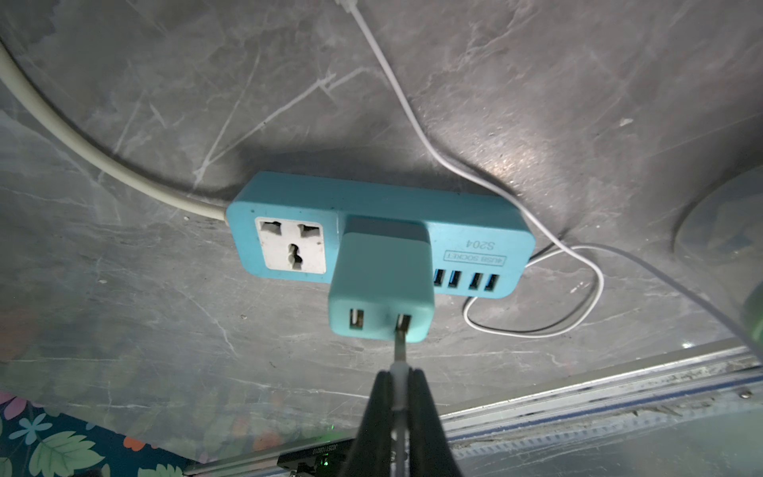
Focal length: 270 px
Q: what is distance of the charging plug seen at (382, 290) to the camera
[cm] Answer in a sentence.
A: From the viewpoint of this photo, the charging plug seen at (382, 290) is 10.0 cm away.
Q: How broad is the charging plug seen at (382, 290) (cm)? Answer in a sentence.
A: The estimated width of the charging plug seen at (382, 290) is 3.9 cm.
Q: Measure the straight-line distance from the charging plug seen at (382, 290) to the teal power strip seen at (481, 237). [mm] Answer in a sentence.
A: The actual distance between the charging plug seen at (382, 290) and the teal power strip seen at (481, 237) is close to 63 mm.
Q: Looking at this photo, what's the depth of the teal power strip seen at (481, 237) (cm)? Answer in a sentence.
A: The estimated depth of the teal power strip seen at (481, 237) from the camera is 13.6 cm.
